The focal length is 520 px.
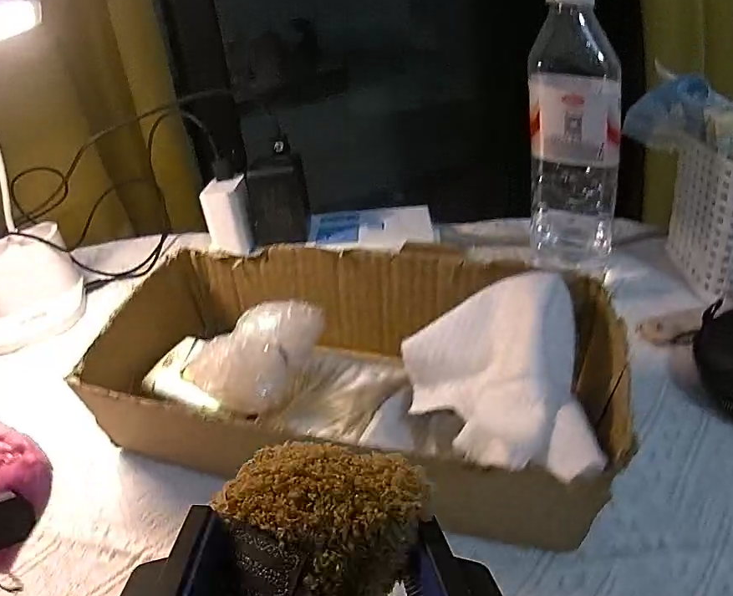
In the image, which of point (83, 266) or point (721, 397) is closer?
point (721, 397)

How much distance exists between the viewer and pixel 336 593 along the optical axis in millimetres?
93

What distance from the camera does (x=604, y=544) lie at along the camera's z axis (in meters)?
0.20

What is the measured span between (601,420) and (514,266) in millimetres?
93

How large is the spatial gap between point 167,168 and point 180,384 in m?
0.41

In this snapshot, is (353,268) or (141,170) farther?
(141,170)

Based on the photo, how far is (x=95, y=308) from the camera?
1.344 ft

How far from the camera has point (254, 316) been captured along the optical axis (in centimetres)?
25.6

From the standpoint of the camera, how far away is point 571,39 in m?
0.27

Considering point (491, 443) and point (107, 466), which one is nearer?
point (491, 443)

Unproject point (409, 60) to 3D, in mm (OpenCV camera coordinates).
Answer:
(83, -415, 827)

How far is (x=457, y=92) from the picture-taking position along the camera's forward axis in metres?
0.89

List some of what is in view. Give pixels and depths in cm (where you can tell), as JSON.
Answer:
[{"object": "brown plush", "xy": [317, 572], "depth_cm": 9.5}, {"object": "cardboard box", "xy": [283, 438]}, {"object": "white towel", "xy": [501, 371], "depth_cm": 20.8}]

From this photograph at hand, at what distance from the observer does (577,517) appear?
0.17 m

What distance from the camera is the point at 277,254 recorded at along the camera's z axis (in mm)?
303

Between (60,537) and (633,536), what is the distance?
29.1 cm

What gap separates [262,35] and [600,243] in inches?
24.24

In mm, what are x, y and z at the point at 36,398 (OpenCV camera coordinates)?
(-238, 66, 312)
